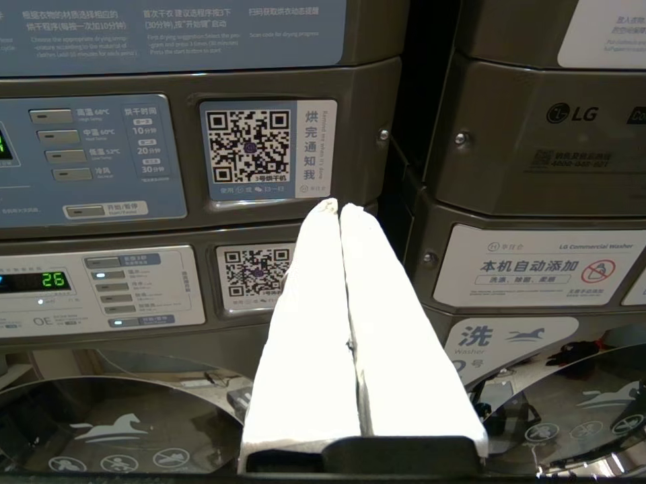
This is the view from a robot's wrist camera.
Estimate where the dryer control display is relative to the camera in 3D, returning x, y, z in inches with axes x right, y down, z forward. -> -10.5, 1.8, 16.1
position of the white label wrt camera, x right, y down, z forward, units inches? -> 8.3, 0.8, 17.4
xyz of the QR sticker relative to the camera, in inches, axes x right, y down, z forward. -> -1.5, -3.4, 13.0
